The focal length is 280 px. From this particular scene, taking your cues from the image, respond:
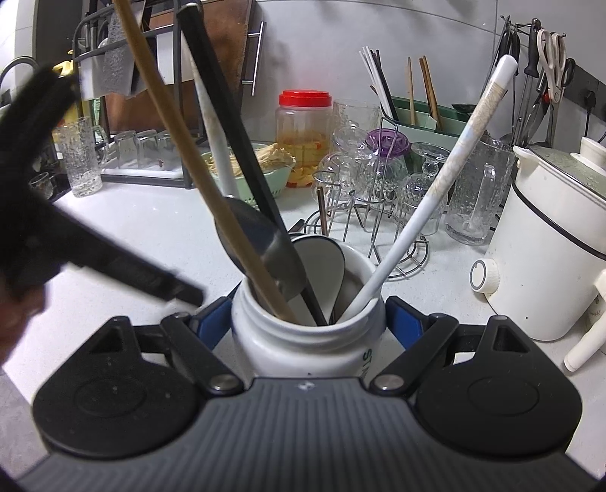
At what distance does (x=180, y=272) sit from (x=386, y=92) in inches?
15.14

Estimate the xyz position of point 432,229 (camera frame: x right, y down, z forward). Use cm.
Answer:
(17.4, -0.6, 36.0)

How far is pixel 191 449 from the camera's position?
3.5 centimetres

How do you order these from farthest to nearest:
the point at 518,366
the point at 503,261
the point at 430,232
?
the point at 430,232 → the point at 503,261 → the point at 518,366

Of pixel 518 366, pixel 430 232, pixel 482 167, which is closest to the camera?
pixel 518 366

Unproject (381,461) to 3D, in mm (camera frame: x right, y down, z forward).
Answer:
(13, 38, 34)

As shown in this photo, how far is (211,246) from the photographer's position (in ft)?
1.127

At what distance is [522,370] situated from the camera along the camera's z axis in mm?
48

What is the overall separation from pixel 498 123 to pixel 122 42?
28.04 inches

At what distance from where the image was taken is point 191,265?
312 mm

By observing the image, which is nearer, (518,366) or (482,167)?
(518,366)

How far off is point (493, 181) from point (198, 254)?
0.382 metres

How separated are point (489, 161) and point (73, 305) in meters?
0.546

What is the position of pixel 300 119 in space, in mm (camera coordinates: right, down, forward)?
(-10, -190, 439)

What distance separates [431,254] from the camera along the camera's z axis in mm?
353

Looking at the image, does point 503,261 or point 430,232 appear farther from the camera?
point 430,232

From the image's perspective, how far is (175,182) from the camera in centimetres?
47.1

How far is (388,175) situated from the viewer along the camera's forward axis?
1.126ft

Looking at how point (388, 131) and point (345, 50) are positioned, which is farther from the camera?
point (345, 50)

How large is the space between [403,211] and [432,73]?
0.962 feet

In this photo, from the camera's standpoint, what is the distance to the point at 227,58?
0.437 meters

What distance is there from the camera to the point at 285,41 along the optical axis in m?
0.444

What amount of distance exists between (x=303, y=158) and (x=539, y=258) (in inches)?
15.21
